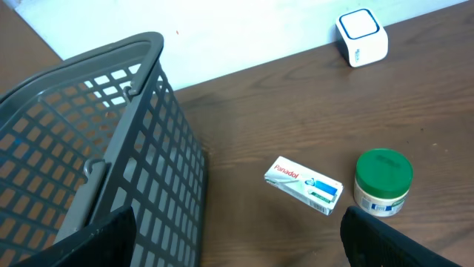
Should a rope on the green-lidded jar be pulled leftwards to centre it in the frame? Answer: yes
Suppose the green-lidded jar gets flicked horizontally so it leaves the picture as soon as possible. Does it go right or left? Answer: right
